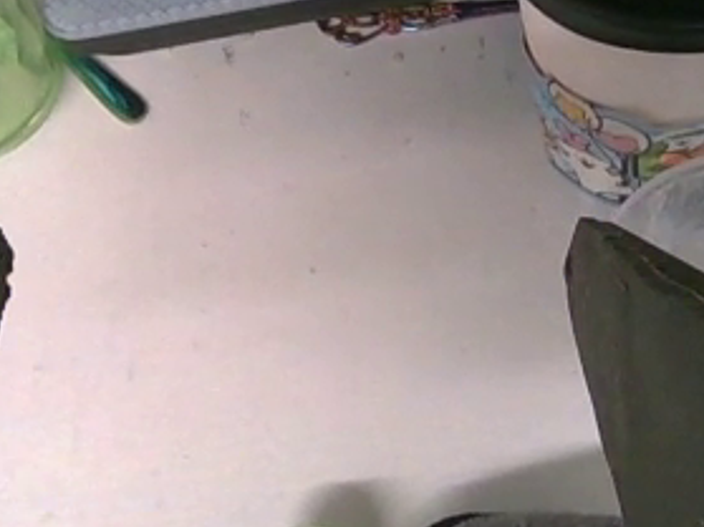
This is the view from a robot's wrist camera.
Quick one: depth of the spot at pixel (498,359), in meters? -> 0.301 meters
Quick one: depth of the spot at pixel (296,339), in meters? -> 0.314 meters
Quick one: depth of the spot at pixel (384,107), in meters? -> 0.343 meters
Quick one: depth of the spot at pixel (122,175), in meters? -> 0.350 meters
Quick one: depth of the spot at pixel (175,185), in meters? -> 0.344 meters
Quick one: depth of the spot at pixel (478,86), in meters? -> 0.340 meters
